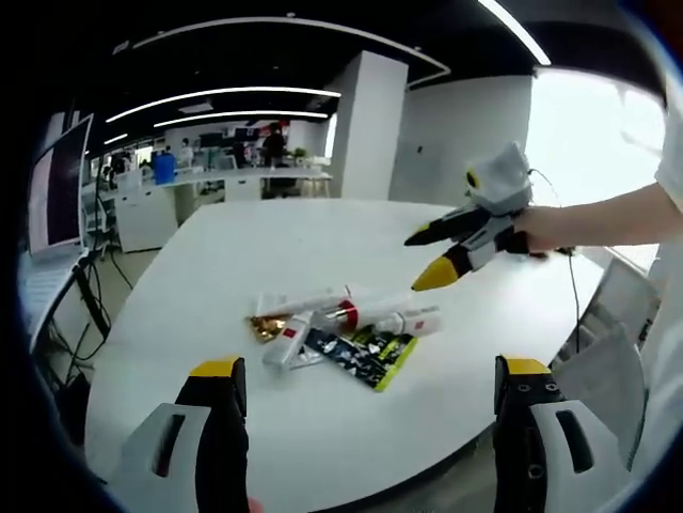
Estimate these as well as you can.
### How far away from the viewer does pixel column 318, row 297 sit, in mm? No need to be exact. Leave out the unit.
354

### How far away from the viewer does pixel column 377, row 286 sit, in mm? No need to be exact. Leave out the unit.
453

### How far away from the viewer does pixel column 393, row 196 sit, in mm? No need to be exact. Leave out the unit.
3648

